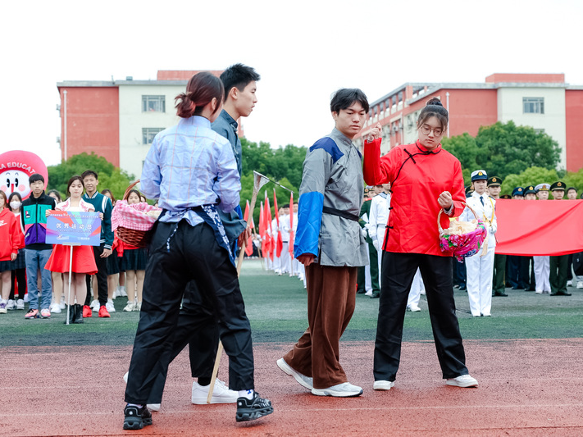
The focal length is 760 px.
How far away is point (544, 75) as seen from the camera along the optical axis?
7879 centimetres

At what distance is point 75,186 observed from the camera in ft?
35.9

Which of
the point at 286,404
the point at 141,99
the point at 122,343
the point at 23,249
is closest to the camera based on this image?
the point at 286,404

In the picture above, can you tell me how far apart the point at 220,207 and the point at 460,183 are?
2.22 m

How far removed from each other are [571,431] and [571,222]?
1076 centimetres

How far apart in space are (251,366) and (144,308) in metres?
0.72

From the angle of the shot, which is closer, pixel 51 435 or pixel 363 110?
pixel 51 435

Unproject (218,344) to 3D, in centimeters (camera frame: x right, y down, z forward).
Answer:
(-49, 85, 510)

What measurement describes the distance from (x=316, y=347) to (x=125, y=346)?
3341 millimetres

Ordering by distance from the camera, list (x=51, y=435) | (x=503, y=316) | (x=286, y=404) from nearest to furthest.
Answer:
(x=51, y=435)
(x=286, y=404)
(x=503, y=316)

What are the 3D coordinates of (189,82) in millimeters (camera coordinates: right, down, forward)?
(-625, -837, 4671)

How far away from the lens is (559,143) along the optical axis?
75482 mm

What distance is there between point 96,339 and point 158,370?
174 inches

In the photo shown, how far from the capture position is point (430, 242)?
18.8 feet

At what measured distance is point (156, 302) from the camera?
447 centimetres

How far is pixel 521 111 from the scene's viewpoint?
74.6 metres

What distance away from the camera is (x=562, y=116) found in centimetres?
7523

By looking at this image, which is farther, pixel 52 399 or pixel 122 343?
pixel 122 343

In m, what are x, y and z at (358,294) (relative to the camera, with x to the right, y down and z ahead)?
(1.49, 1.69, 16.84)

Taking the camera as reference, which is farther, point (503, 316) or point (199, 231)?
point (503, 316)

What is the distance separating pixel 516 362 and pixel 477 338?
5.98 feet

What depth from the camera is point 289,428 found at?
4.36 m

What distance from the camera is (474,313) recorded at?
11.0 m
